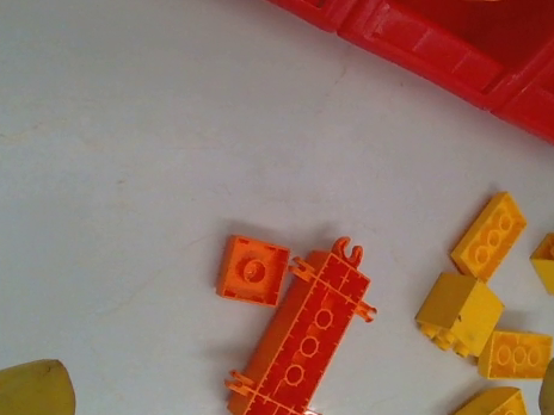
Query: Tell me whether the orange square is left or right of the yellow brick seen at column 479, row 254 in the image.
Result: left
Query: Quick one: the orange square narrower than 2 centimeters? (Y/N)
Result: N
